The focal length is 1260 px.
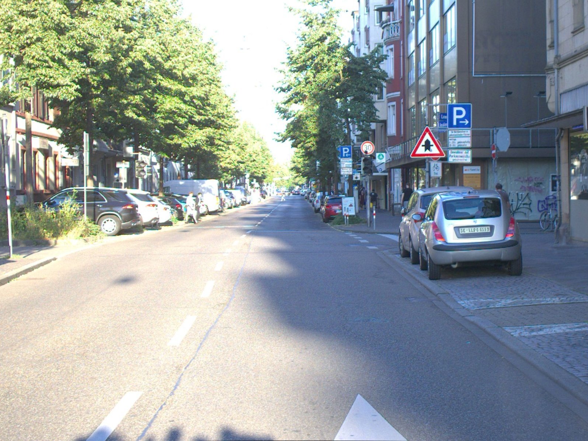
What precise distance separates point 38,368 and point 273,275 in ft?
41.1

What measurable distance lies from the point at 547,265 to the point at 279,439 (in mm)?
16972

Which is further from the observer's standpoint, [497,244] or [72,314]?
[497,244]

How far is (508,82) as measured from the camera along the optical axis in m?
51.6

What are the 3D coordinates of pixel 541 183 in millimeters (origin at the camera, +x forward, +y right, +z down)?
(51878, 10211, -1508)

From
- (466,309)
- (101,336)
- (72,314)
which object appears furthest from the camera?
(466,309)

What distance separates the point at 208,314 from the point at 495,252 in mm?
7191

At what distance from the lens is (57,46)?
3915 centimetres

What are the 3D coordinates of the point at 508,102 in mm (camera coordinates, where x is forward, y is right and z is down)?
(51662, 8820, -4801)

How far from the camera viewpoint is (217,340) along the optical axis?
43.7 ft

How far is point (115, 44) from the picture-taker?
41.6 metres

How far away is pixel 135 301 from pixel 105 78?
31.4m

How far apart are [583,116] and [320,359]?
15549 millimetres

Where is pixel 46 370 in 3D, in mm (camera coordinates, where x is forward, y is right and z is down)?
(11032, -2170, 1309)

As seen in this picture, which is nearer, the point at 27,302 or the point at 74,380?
the point at 74,380

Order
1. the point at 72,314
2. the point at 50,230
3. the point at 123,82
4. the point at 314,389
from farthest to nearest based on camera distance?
the point at 123,82
the point at 50,230
the point at 72,314
the point at 314,389

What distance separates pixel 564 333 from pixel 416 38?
6446cm

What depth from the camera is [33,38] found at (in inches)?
1501

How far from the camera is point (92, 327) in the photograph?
14.6m

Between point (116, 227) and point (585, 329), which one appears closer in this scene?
point (585, 329)

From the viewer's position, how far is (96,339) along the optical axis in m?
13.4

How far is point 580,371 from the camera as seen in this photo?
10.8 meters

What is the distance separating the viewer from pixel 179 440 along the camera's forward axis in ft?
26.4
